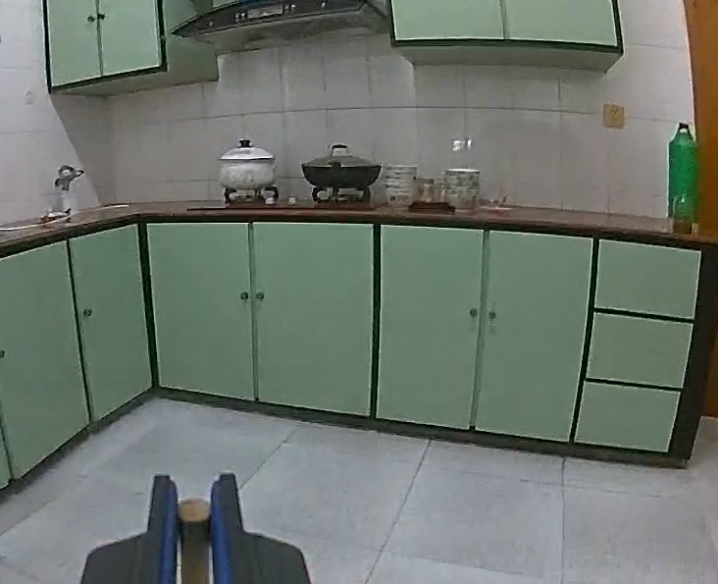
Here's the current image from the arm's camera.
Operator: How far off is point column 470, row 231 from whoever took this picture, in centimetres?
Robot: Point column 470, row 231 lies at roughly 191.7 centimetres from the camera.
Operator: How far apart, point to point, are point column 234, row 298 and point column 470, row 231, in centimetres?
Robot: The distance separating point column 234, row 298 and point column 470, row 231 is roughly 90.5 centimetres.
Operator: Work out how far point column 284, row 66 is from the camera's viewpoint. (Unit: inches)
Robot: The distance between the lens and point column 284, row 66 is 98.7 inches.
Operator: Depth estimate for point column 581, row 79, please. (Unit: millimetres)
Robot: The estimated depth of point column 581, row 79 from the camera is 2196 millimetres.
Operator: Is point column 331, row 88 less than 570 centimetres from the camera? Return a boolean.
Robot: True
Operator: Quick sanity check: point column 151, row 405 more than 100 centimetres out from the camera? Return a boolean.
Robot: True
